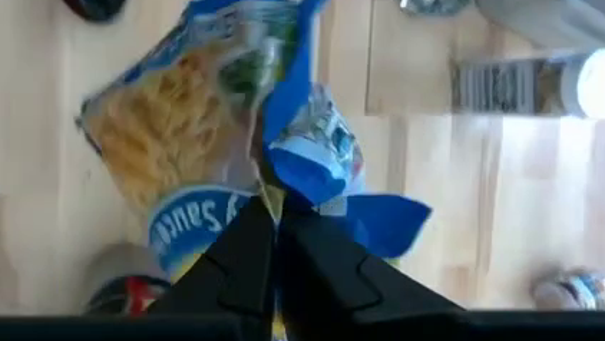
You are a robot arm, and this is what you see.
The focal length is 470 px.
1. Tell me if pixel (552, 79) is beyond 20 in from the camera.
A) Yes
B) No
B
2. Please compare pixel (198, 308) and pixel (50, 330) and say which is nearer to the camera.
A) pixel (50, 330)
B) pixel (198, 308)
A
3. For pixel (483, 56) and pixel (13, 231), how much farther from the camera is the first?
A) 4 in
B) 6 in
B
